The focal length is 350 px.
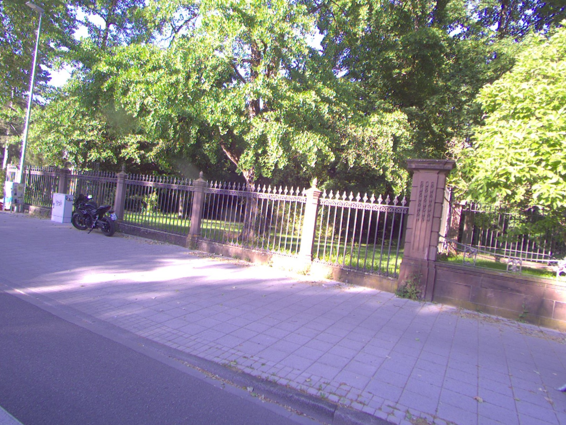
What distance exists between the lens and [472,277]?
22.0 feet

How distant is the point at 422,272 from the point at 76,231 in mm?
10475

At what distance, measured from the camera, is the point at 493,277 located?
6.55 metres

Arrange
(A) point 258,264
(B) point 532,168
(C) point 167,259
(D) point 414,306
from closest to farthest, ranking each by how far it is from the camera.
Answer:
(B) point 532,168 → (D) point 414,306 → (C) point 167,259 → (A) point 258,264

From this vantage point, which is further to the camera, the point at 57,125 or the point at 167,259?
the point at 57,125

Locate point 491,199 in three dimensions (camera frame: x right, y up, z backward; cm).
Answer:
(339, 20, -581)

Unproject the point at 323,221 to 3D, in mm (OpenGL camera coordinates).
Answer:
(954, -201, -8360)

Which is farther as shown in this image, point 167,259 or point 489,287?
point 167,259

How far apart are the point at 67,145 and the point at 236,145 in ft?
32.1

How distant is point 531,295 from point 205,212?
26.1 ft

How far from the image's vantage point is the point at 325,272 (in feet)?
26.8

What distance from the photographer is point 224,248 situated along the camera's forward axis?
964 cm

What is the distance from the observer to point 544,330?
19.5 ft

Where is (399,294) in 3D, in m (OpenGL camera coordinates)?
(2.35, -1.59, -7.11)

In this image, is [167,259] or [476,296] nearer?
[476,296]

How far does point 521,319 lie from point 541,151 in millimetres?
2969

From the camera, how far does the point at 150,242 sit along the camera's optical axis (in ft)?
34.7

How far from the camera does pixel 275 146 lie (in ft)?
27.3

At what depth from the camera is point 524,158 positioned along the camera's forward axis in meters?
5.30

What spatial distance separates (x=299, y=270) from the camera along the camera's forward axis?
328 inches

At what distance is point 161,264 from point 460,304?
630cm

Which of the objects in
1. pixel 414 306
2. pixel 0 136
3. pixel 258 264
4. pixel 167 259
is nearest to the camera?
pixel 414 306

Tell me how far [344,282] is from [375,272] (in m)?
0.72
